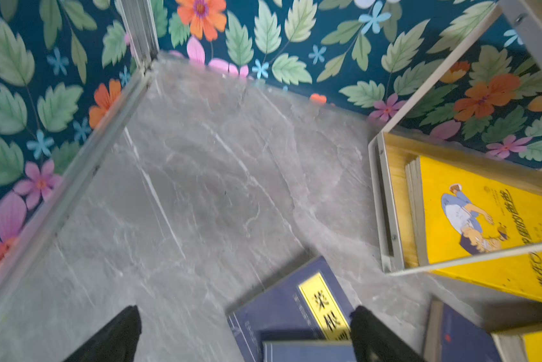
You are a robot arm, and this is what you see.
Seen through the back of a slide of this image, which side holds the yellow book @ (474, 215), left or right?
[A] right
[B] left
-> [B] left
If the navy book @ (302, 309) were knocked directly away from the yellow book @ (474, 215), would it slide toward the right or left edge of the picture?
[A] left
[B] right
-> [A] left
